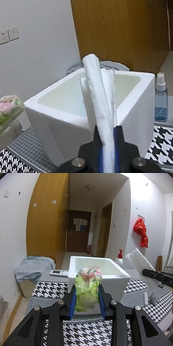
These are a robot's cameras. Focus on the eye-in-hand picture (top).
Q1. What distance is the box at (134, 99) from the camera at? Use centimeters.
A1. 21.9 cm.

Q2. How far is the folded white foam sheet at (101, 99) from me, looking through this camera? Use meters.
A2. 0.111 m.

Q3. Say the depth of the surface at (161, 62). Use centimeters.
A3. 261.3 cm.

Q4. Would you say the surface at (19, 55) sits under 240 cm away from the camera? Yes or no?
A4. Yes.

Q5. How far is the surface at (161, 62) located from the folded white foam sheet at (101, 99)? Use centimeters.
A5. 284.4 cm.

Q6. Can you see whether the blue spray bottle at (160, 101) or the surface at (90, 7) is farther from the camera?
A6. The surface at (90, 7).

